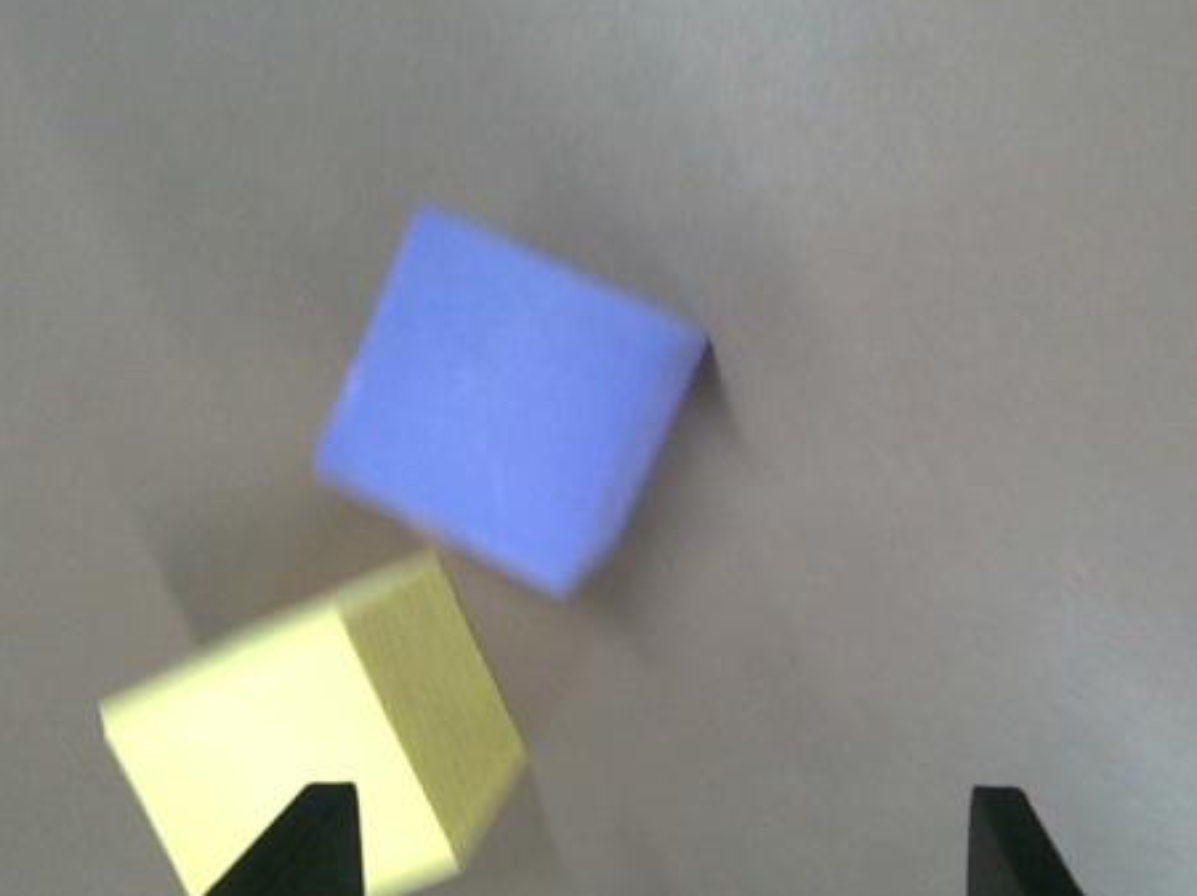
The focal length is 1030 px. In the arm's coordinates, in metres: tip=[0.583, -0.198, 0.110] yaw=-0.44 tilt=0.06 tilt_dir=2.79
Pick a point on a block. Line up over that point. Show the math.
Block: pixel (512, 397)
Spot straight below the gripper: (717, 646)
Gap right in the image: about -0.036 m
Gap up in the image: about 0.070 m
Image right, in the arm's axes = (cos(yaw), sin(yaw)) = (cos(-0.44), sin(-0.44)) = (0.905, -0.426)
Image up, in the arm's axes = (-sin(yaw), cos(yaw)) = (0.426, 0.905)
Move = gap right * image right + gap up * image up = -0.036 * (0.905, -0.426) + 0.070 * (0.426, 0.905) = (-0.003, 0.079) m
Target = tip + move = (0.583, -0.198) + (-0.003, 0.079) = (0.580, -0.119) m
Distance to move = sqrt((-0.003)^2 + 0.079^2) = 0.079 m
Lined up before the move (within 0.02 m)? 0.079 >= 0.02, so no
